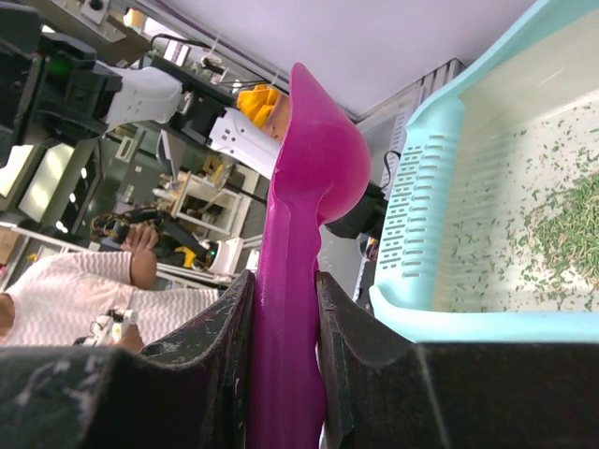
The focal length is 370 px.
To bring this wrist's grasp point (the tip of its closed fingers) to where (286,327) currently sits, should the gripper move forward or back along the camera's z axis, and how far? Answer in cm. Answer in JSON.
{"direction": "back", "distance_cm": 3.5}

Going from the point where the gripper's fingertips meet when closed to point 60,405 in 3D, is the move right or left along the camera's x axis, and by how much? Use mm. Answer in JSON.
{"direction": "left", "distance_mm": 16}

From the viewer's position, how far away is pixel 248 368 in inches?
4.30

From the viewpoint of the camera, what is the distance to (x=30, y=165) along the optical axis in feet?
14.45

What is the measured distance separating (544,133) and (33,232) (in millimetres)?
3639

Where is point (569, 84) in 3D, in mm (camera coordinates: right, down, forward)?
(287, -152, 385)

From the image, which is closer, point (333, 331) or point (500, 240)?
point (333, 331)

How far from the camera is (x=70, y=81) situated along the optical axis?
291mm

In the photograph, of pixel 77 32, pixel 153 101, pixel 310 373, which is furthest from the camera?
pixel 77 32

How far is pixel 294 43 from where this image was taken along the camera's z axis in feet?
2.27

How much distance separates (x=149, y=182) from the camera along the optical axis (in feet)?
15.78

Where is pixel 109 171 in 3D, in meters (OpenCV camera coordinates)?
(-2.434, -0.716, 4.658)

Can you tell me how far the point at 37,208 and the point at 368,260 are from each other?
4915 mm

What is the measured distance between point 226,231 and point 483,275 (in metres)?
3.87

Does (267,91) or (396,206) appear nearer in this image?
(396,206)

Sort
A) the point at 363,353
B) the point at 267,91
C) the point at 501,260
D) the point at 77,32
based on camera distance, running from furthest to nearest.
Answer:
the point at 267,91 > the point at 77,32 > the point at 501,260 > the point at 363,353

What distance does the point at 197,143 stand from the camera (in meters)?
0.55

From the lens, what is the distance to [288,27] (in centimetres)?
65.9

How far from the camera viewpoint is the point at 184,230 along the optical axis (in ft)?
4.03

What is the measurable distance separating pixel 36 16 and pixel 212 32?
0.63 m

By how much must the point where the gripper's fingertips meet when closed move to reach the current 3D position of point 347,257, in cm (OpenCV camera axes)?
(9.4, 3.7, 54.3)

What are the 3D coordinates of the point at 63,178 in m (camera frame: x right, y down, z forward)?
(-2.939, -0.615, 4.518)

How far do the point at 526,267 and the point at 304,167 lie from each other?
0.34m

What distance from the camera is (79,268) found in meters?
1.02

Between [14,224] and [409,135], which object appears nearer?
[409,135]

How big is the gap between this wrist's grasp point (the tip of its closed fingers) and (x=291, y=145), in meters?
0.05

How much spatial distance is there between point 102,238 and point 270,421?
4.093 feet
